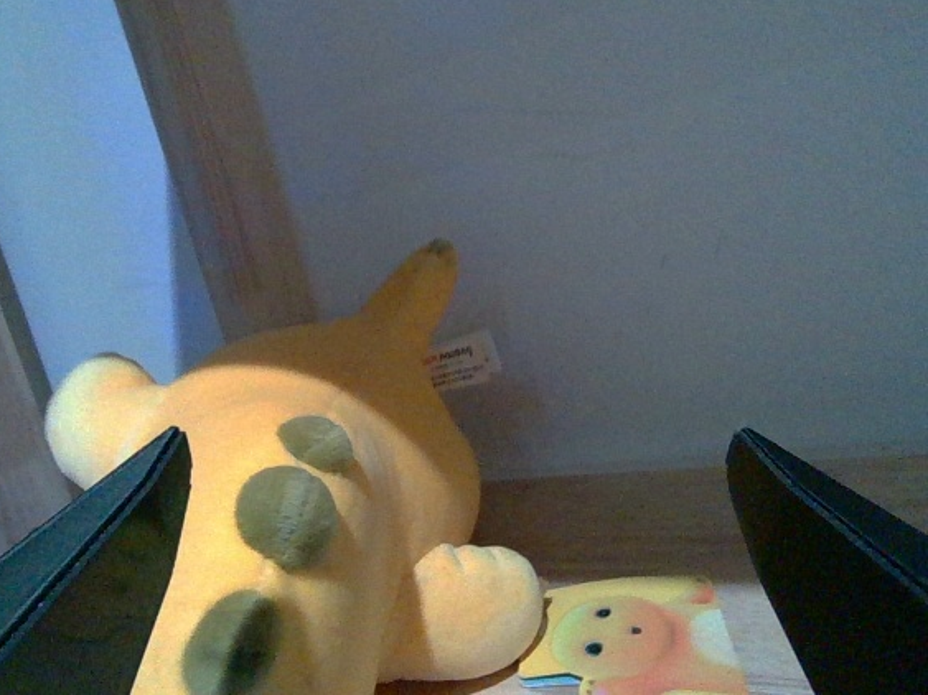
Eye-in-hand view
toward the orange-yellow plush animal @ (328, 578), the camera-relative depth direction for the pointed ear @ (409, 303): closer
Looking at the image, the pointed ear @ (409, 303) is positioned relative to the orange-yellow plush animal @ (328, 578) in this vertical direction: up.
